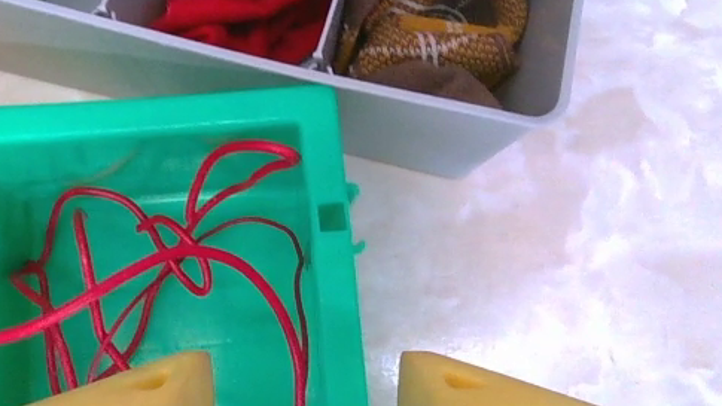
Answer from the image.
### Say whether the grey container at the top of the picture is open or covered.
open

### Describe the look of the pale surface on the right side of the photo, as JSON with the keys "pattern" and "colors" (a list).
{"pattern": "mottled, marble-like", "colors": ["white", "beige"]}

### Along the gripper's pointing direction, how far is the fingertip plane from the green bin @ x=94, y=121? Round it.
0.07 m

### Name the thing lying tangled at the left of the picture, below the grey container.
a red cord

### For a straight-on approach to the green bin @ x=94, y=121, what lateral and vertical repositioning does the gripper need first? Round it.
Left: 0.05 m, up: 0.02 m

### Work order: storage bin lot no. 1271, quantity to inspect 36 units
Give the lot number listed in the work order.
1271

